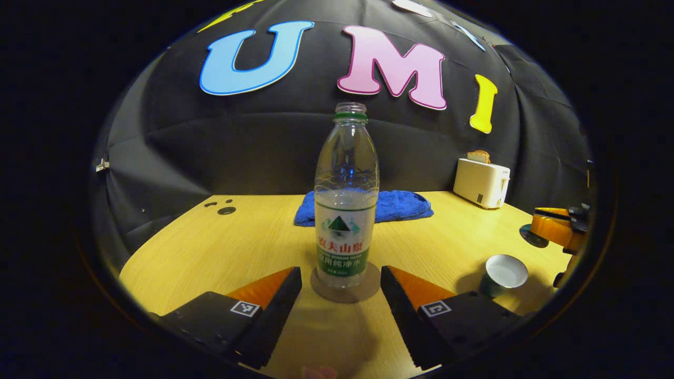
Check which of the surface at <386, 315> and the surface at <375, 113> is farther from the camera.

The surface at <375, 113>

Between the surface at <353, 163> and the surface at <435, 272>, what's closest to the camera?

The surface at <353, 163>

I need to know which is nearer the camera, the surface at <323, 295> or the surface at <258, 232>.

The surface at <323, 295>

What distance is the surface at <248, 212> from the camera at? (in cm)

39.8 cm

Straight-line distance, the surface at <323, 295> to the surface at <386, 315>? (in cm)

8.2 cm

